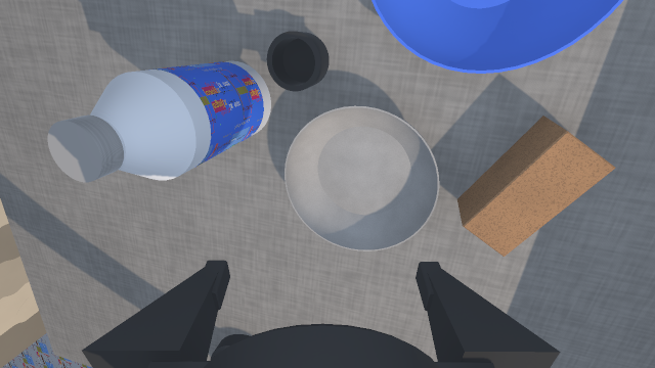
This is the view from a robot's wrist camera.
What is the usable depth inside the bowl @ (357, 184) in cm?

2.6

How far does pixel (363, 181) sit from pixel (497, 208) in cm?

10.3

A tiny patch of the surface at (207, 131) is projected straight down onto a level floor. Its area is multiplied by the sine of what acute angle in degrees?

0

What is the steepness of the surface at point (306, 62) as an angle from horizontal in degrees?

0

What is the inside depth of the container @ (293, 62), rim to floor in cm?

2.1

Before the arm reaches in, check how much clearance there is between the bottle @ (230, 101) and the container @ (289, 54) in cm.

1.8

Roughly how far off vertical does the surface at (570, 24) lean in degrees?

38

